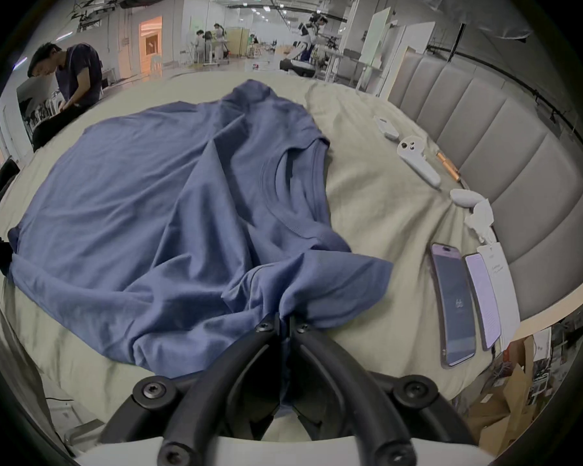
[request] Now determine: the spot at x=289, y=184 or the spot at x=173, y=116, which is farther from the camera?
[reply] The spot at x=173, y=116.
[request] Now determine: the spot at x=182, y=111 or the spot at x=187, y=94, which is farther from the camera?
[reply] The spot at x=187, y=94.
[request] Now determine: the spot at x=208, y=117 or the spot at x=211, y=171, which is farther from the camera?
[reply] The spot at x=208, y=117.
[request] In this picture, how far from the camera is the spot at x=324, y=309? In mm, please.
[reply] 110 millimeters.
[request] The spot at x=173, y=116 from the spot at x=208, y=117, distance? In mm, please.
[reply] 91 millimeters.
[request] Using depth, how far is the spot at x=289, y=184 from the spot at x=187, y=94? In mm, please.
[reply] 480 millimeters.
